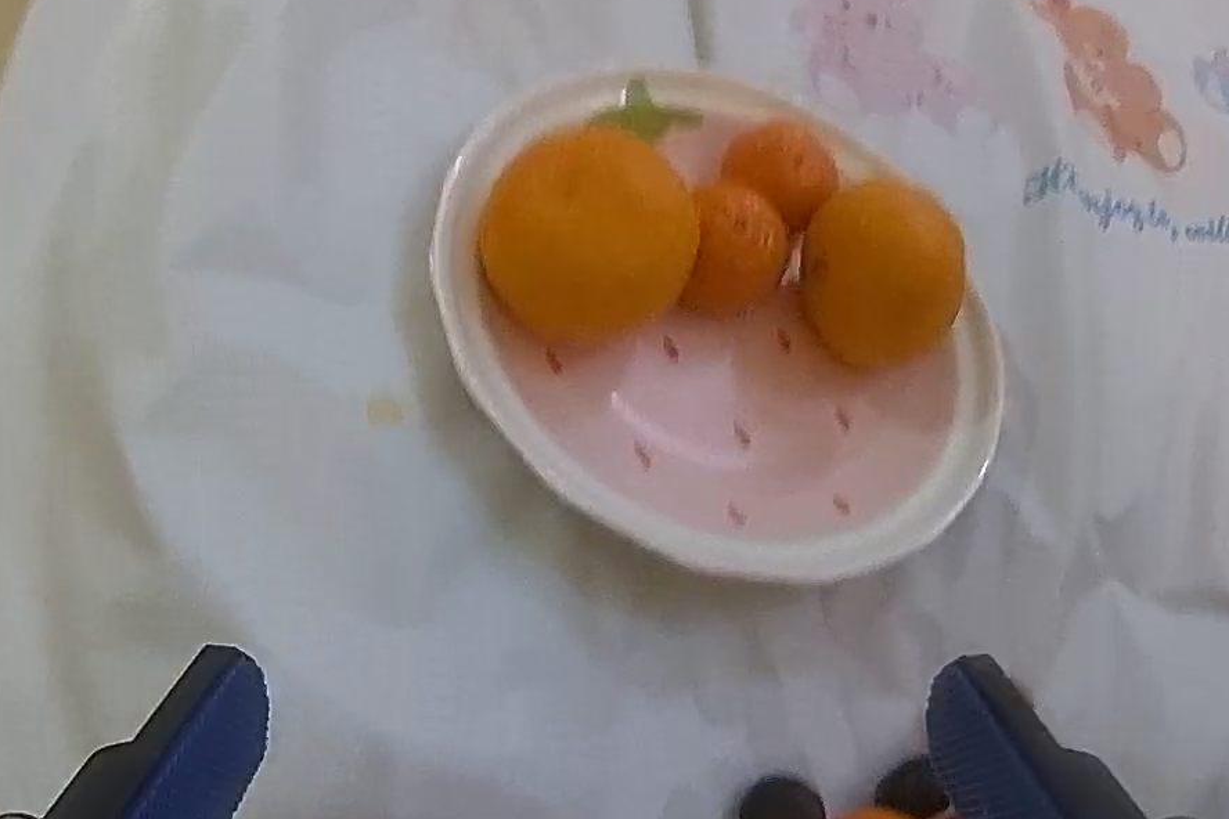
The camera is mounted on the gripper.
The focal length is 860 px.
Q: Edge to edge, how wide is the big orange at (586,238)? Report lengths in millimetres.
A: about 62mm
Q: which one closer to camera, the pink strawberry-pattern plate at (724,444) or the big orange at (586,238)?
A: the big orange
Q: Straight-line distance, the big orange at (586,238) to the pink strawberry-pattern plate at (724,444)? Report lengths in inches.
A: about 3.2in
